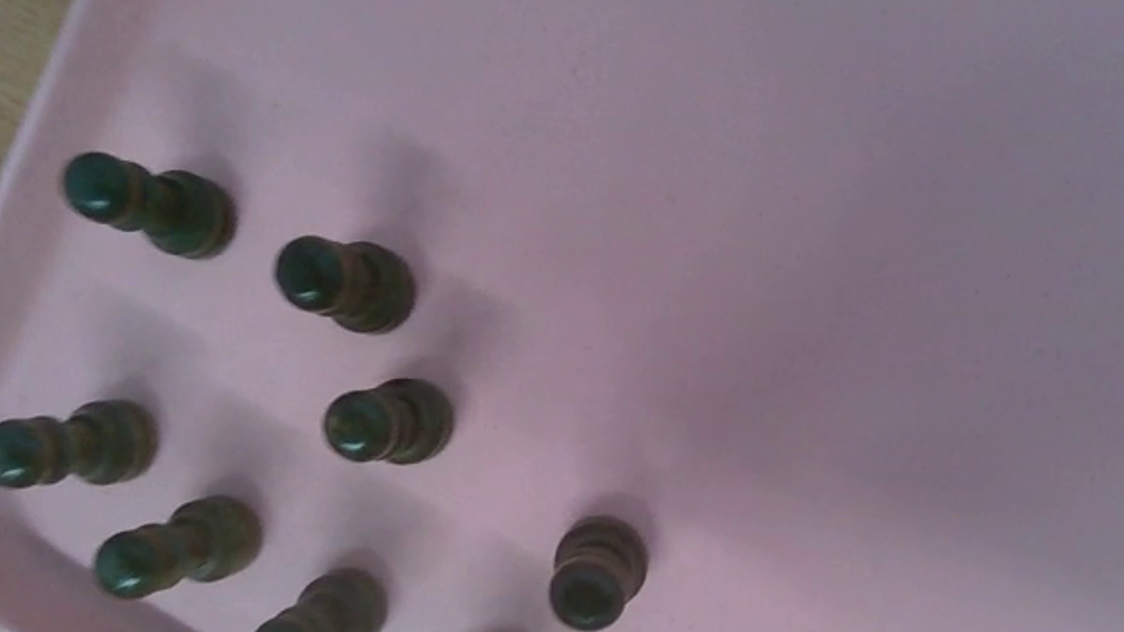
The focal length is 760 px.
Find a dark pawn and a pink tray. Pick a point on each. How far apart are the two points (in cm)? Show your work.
Dark pawn: at (175, 207), depth ≈ 12.6 cm
Pink tray: at (825, 265), depth ≈ 12.8 cm
Difference in the image plane ≈ 11.0 cm
Depth difference = 12.8 − 12.6 = 0.2 cm
Distance = √(difference in the image plane² + depth difference²) = √(11.0² + 0.2²) = 11.0 cm
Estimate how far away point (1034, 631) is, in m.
0.129
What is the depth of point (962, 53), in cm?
12.4
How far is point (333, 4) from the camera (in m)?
0.134
